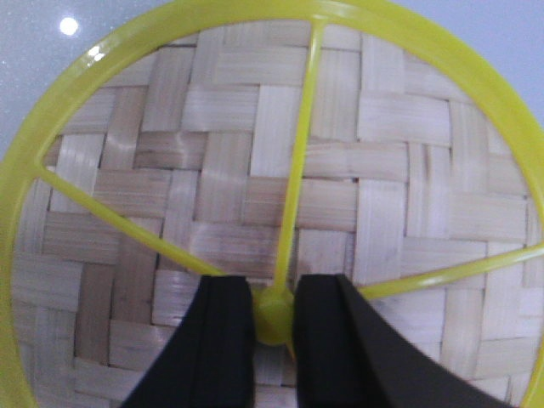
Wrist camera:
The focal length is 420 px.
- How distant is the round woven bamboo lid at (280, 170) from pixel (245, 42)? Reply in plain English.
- 48 millimeters
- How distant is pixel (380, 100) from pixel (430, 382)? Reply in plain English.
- 96 millimeters
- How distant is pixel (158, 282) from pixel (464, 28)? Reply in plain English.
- 154 millimeters
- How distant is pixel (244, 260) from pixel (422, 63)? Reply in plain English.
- 92 millimeters
